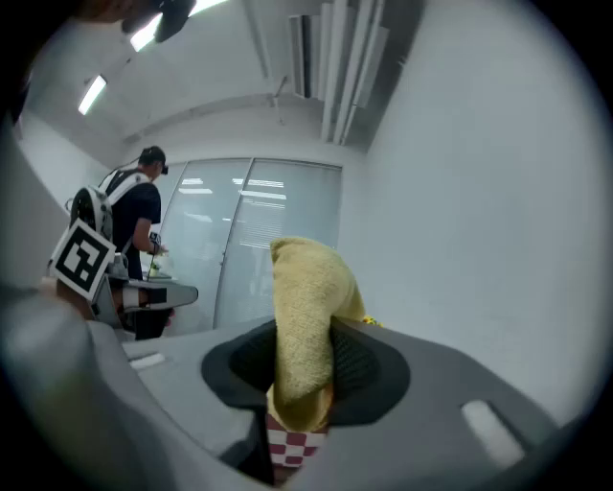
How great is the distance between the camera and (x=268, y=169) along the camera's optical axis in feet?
5.040

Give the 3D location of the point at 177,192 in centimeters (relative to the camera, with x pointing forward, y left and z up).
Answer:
(144.9, 169.6, 67.4)

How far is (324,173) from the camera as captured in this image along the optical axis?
1.546 m

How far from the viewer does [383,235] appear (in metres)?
0.989

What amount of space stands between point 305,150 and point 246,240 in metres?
1.277

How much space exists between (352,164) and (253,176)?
3.887 feet

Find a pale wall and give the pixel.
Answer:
[478, 192]

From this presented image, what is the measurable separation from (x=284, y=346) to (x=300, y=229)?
1.322 meters

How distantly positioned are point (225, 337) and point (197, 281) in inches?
64.01

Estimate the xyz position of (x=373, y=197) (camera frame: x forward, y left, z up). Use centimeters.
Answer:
(128.2, -62.6, 44.9)

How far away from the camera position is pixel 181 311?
45.56 inches

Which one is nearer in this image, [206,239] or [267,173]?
[206,239]

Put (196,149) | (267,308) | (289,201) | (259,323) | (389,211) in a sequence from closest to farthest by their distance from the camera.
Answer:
1. (259,323)
2. (389,211)
3. (267,308)
4. (289,201)
5. (196,149)

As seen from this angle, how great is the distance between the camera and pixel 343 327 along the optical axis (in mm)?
82

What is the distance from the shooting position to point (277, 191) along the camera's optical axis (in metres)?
1.472

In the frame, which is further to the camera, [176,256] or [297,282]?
[176,256]

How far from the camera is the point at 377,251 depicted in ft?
3.387

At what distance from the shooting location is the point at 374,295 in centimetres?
93.3
